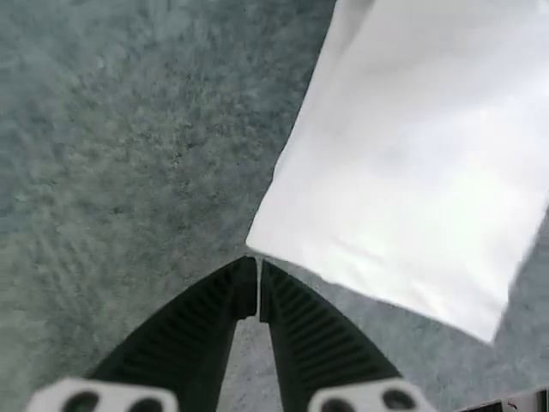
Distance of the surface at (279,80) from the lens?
about 7.7 inches
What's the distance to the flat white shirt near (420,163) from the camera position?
about 8.3 inches
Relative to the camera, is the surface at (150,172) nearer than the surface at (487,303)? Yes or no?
yes
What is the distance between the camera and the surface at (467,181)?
about 8.5 inches
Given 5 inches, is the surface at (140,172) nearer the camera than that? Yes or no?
no
